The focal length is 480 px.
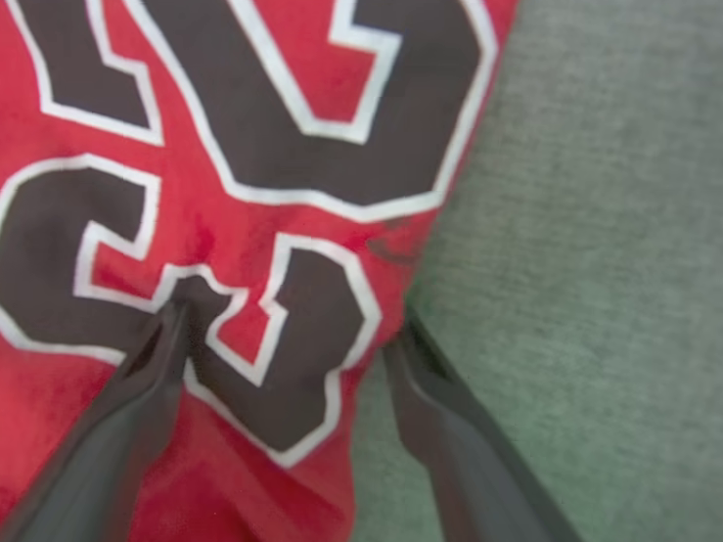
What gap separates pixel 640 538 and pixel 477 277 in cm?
5.7

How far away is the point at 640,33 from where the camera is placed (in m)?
0.080

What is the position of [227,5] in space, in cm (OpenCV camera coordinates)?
(-2.3, -4.6, 8.0)

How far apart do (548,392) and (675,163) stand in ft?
0.136

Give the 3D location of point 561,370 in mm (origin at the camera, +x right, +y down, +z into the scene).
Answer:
(34, 17, 88)

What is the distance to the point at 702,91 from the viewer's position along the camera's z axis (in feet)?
0.264

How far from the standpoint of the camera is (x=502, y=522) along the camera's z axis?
0.215 feet

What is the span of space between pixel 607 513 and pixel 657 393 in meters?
0.024

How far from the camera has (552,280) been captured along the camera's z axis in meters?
0.086

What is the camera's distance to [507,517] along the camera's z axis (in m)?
0.066

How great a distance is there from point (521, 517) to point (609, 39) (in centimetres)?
7.1

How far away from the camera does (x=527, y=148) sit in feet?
0.271

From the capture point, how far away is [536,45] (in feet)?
0.265

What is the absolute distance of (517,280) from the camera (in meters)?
0.086

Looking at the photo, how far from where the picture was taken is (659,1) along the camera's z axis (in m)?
0.079

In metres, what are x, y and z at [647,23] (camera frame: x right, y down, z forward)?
(0.042, -0.037, 0.080)

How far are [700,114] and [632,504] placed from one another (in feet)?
0.218
